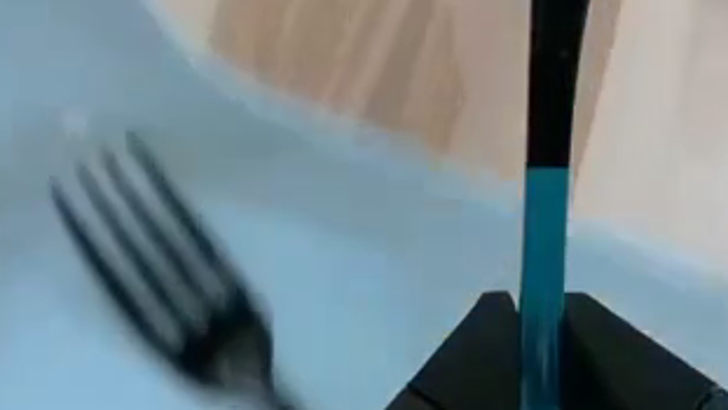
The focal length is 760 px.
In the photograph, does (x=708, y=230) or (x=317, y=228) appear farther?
(x=708, y=230)

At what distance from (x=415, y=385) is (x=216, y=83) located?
120 mm

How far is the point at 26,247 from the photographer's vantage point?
161 millimetres

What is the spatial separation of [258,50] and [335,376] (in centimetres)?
7.9

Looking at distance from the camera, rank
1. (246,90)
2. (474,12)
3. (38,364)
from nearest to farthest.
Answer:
(38,364) < (246,90) < (474,12)

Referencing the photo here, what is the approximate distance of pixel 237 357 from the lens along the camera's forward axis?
0.560ft

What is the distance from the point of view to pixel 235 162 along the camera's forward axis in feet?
0.587

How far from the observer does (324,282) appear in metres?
0.181

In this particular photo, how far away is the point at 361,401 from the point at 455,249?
0.147 ft

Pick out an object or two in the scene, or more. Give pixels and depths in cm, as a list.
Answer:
- teal-handled fork [172,305]: 16.9 cm

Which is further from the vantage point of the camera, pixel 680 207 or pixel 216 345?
pixel 680 207

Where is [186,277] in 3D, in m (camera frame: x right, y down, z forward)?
(-0.037, 0.016, 0.169)

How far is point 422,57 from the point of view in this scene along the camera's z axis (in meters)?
0.201

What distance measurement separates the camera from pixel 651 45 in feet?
0.755

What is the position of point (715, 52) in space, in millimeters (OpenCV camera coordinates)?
(117, -51, 240)

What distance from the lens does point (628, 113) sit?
0.728ft

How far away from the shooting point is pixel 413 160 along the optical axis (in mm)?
194
